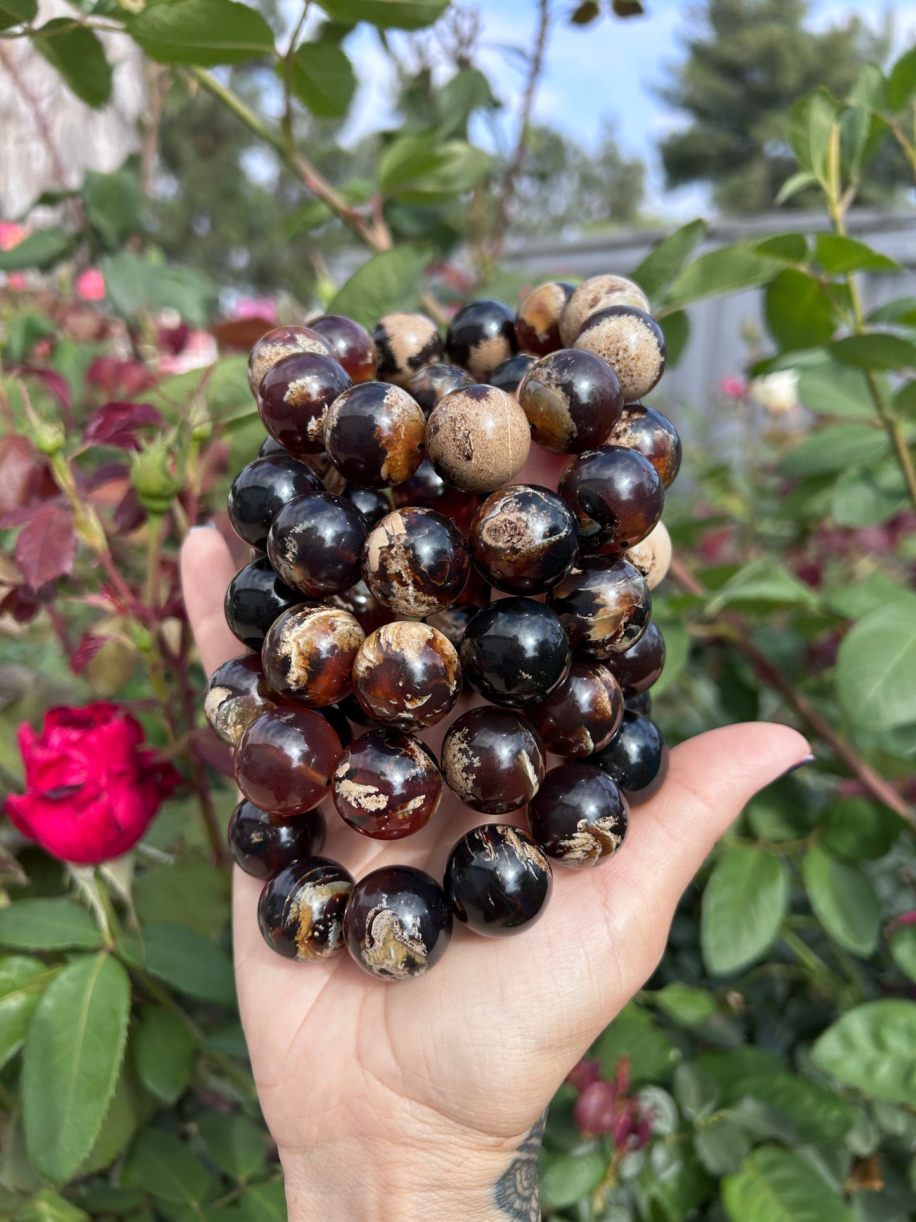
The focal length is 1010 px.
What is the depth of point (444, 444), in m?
0.172
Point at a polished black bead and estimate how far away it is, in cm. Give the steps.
Pixel: (497, 880)
Opposite edges: (492, 824), (502, 935)
Apparent size = sqrt((502 - 492)^2 + (935 - 824)^2) = 111 px
True size: about 1.9 cm
Depth = focal length * true size / apparent size = 1010 * 1.9 / 111 = 17.3 cm
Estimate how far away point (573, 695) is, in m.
0.176
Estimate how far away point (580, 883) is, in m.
0.193
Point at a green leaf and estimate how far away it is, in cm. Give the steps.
Pixel: (73, 1062)
Opposite edges: (51, 1182), (98, 954)
Apparent size = sqrt((98 - 51)^2 + (1182 - 954)^2) = 233 px
True size: about 4.4 cm
Depth = focal length * true size / apparent size = 1010 * 4.4 / 233 = 19.1 cm
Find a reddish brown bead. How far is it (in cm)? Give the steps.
Pixel: (386, 785)
Opposite edges: (379, 730), (393, 838)
Apparent size = sqrt((393 - 379)^2 + (838 - 730)^2) = 109 px
True size: about 1.8 cm
Depth = focal length * true size / apparent size = 1010 * 1.8 / 109 = 16.7 cm
